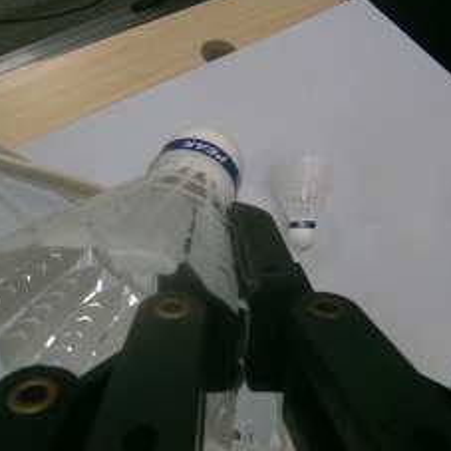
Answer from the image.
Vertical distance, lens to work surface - 14.2 in
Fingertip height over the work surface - 10.2 in
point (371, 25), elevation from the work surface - 0.0 in
